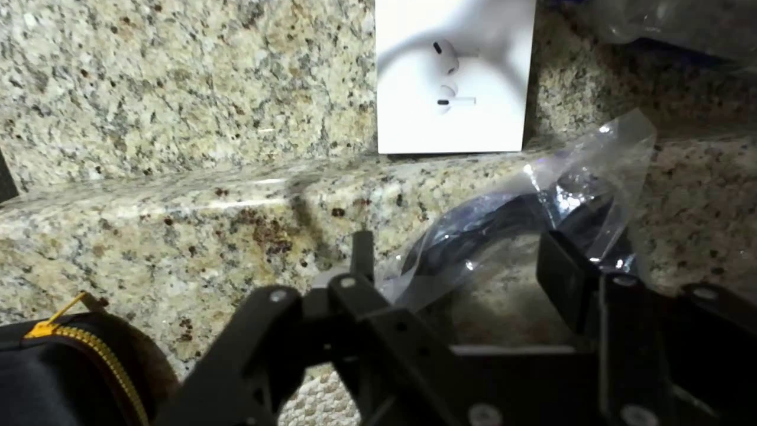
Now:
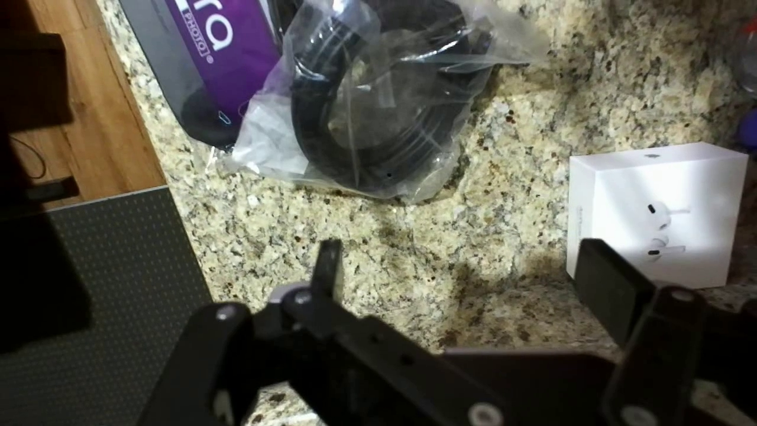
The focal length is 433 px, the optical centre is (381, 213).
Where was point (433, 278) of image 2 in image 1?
[237, 136]
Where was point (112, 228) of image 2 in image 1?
hidden
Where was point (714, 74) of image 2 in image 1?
out of view
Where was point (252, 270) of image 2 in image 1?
[36, 107]
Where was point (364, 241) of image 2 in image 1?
[159, 84]
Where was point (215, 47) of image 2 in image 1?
out of view
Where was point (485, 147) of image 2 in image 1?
out of view
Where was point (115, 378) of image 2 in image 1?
hidden
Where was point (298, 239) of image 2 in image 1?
[85, 73]
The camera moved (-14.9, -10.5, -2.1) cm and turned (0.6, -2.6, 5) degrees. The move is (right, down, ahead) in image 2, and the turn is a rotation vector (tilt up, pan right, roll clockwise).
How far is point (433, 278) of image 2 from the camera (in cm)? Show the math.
Same point in image 1: (237, 136)
Lens distortion: small
With the camera's turn undone = (237, 136) rotated by (-0.6, 2.6, -5) degrees = (253, 154)
Disparity in x = 253 - 433 = -180 px
Pixels from centre = 253 - 381 = -128 px
Depth = (focal length * move right - pixels from centre * move ahead) / disparity = (433 * (-14.9) - (-128) * (-2.1)) / (-180) = (-6451.7 - 268.8) / (-180) = -6720.5 / (-180) = 37.3 cm
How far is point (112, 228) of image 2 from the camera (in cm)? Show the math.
Same point in image 1: hidden, so can't triangulate
Depth by eye ~ 127.5 cm
